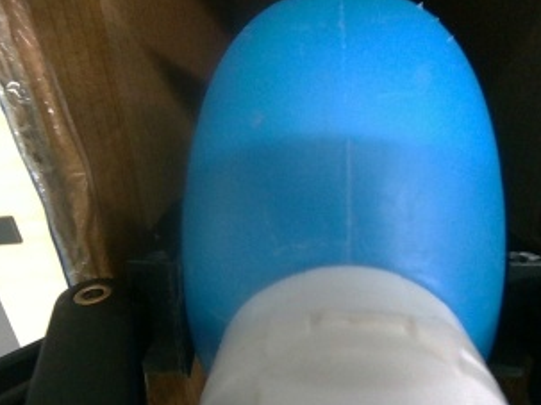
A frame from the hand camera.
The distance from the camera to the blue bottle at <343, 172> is 2.6 inches.
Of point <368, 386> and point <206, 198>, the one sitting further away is point <206, 198>.
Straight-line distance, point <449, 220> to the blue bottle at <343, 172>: 0.8 inches.
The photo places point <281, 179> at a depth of 2.7 inches.
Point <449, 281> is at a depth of 2.6 inches.
